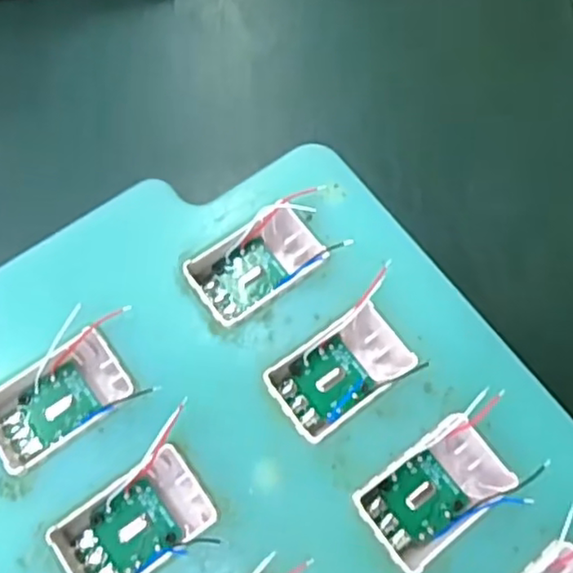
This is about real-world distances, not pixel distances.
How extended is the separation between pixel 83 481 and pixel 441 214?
0.122m

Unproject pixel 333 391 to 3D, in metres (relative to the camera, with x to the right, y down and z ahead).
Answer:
(0.011, 0.025, 0.153)

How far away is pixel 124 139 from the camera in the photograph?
199 mm

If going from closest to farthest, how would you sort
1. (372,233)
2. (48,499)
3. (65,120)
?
(48,499) < (372,233) < (65,120)

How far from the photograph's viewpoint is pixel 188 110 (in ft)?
0.664

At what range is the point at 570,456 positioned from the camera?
14.4 cm

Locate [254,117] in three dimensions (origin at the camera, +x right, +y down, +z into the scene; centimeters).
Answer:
(-1.0, -5.4, 20.3)

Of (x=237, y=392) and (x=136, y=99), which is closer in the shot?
(x=237, y=392)

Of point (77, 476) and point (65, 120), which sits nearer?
point (77, 476)

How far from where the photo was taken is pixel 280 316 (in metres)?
0.151

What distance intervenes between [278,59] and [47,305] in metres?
0.118

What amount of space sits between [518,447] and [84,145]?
150mm

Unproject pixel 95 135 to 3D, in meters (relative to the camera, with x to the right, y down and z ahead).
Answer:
(-0.061, -0.048, 0.200)

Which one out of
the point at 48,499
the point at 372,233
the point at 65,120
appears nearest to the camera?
the point at 48,499

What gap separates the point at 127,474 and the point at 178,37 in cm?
14.6

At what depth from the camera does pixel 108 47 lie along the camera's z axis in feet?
0.692

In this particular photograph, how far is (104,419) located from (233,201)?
61 mm

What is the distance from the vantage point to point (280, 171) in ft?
0.535

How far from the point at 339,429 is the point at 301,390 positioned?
1.5 cm

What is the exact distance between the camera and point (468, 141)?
206 millimetres

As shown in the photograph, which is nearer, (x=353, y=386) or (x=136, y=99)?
(x=353, y=386)

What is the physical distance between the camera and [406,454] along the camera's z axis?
14.2 centimetres

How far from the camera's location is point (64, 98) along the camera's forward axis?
205 mm
